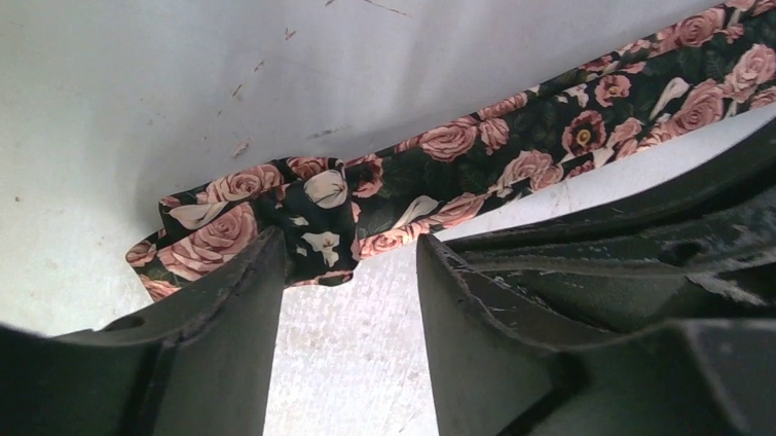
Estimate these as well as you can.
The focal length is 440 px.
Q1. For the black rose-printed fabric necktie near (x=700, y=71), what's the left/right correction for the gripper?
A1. Right: 16.2cm.

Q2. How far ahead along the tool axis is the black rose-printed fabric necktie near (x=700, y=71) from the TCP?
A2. 8.7cm.

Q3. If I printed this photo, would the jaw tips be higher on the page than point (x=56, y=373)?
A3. Yes.

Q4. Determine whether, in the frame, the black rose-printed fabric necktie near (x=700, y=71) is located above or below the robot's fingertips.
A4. Above.

